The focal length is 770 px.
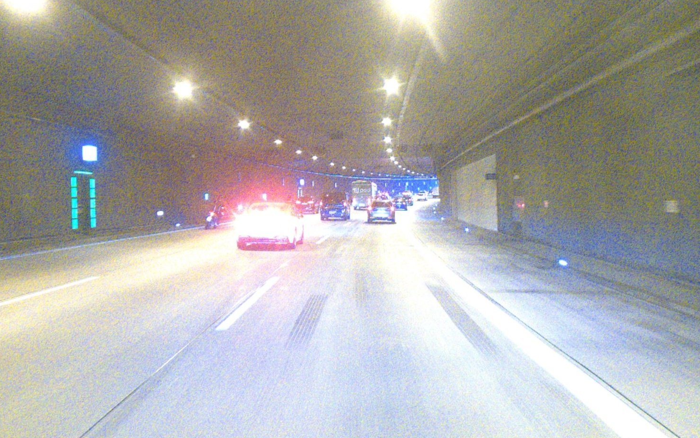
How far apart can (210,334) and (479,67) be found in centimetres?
1568

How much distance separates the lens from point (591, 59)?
16.8 metres

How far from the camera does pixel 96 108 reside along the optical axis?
2843 centimetres

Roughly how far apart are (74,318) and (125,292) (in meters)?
2.74

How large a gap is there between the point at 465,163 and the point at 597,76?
29.8 metres

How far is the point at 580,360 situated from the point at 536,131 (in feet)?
59.9

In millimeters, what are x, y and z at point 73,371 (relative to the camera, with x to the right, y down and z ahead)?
(-2460, 1289, 6935)

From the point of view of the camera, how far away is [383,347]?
26.6ft

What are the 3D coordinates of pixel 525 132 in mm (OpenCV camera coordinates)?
(6146, -2889, 26694)

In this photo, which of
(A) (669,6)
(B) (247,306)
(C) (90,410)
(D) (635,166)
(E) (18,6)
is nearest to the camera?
(C) (90,410)

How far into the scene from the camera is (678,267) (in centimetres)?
1367

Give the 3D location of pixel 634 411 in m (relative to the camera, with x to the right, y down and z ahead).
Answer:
(2.10, 1.36, 5.65)

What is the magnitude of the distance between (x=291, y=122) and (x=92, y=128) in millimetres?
9918

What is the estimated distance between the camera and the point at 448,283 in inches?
567

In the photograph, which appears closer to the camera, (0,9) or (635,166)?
(0,9)

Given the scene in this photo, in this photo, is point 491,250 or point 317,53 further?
point 491,250

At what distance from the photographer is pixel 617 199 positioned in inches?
665

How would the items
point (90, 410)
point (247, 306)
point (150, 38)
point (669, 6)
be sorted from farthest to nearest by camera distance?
point (150, 38) → point (669, 6) → point (247, 306) → point (90, 410)

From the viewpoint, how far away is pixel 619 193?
16.8 metres

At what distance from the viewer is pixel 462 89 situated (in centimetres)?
2678

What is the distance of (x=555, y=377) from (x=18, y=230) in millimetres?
20593

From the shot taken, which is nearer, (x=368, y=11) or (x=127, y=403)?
(x=127, y=403)

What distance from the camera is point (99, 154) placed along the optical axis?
99.8ft
